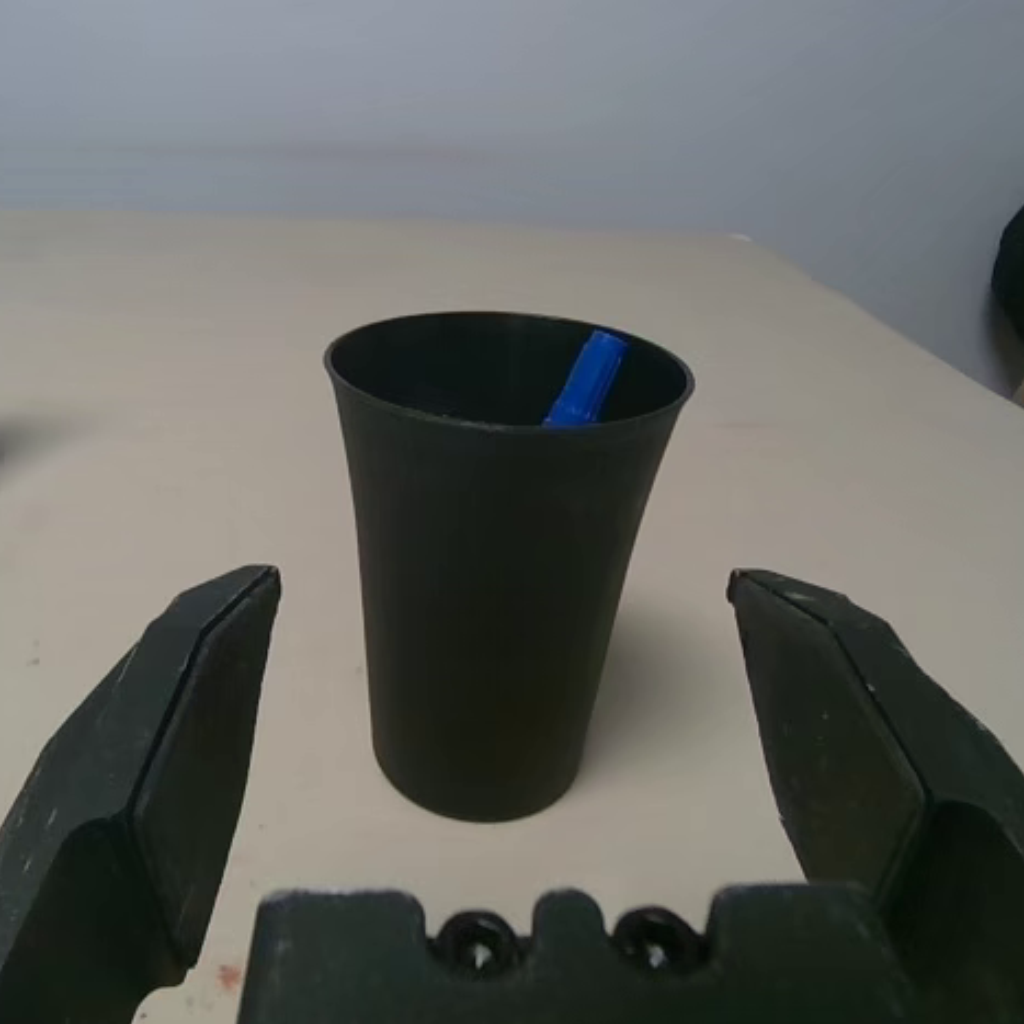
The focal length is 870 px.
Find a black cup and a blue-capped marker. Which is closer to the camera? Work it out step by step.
Black cup: at (496, 516), depth ≈ 17.3 cm
Blue-capped marker: at (579, 404), depth ≈ 21.2 cm
Depths: 17.3 < 21.2
Closer: black cup
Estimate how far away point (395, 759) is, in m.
0.228
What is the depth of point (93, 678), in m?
0.271
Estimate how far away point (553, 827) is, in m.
0.224
